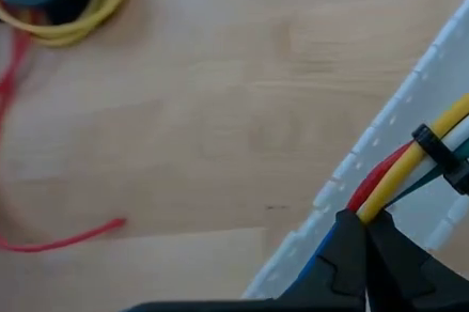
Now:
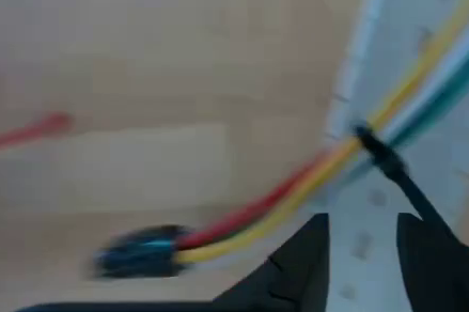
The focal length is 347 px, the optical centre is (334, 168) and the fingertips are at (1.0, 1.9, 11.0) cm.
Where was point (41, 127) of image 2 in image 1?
[103, 229]
